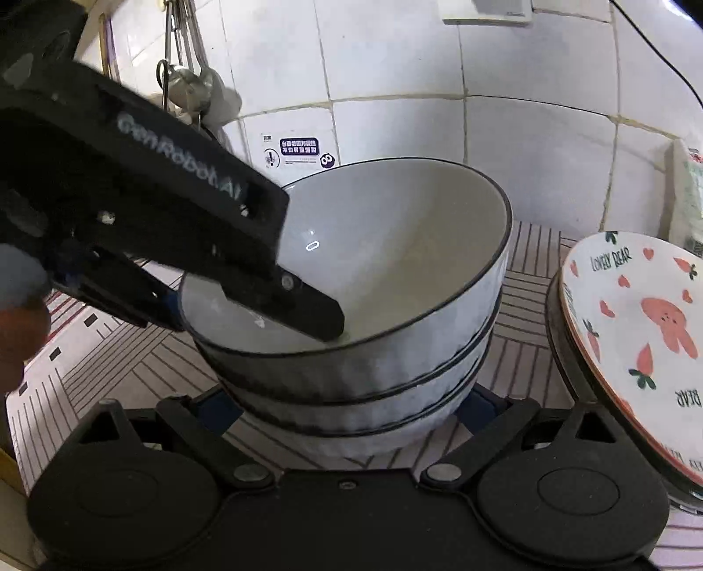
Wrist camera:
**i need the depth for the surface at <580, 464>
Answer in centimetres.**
4.9

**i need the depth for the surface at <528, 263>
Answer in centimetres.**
23.5

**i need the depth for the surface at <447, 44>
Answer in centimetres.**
21.8

